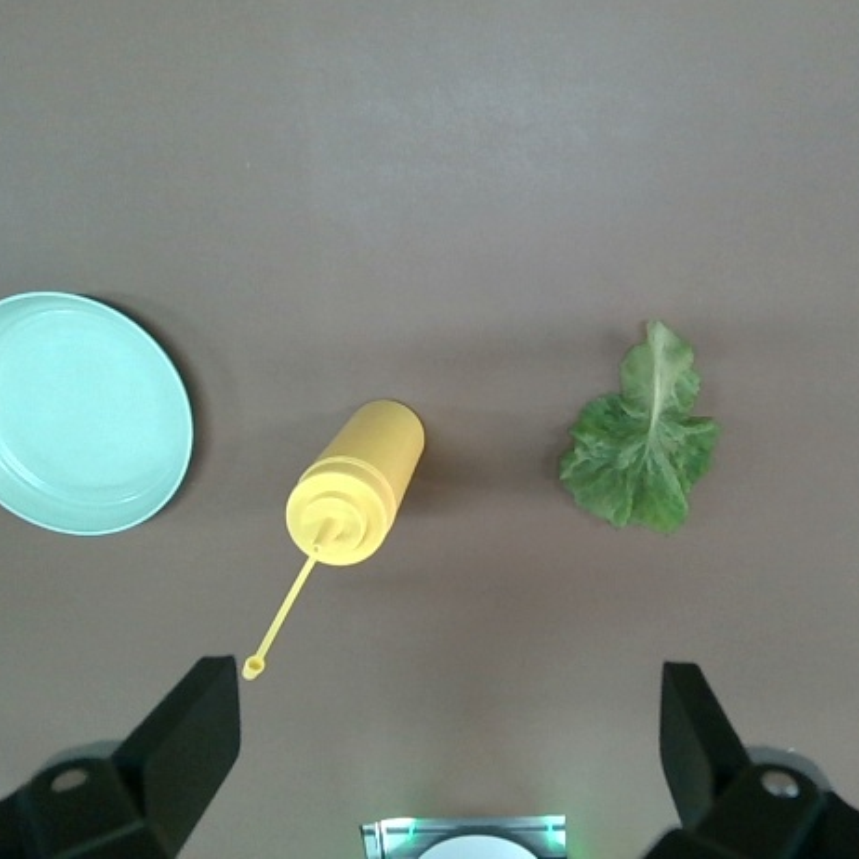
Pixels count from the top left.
<question>A stop to keep the leaf from being dragged toward the gripper should go on which side of the leaf, left or right, in the camera's view?</question>
<answer>Left</answer>
<question>If this photo were flipped vertically, would the yellow squeeze bottle located at (344, 501) appear on the left or right side of the gripper?</question>
<answer>Left</answer>
<question>Suppose the leaf leans over sideways onto the yellow squeeze bottle located at (344, 501). Which side of the leaf should be propped, left or right, camera's view?</question>
<answer>Left</answer>
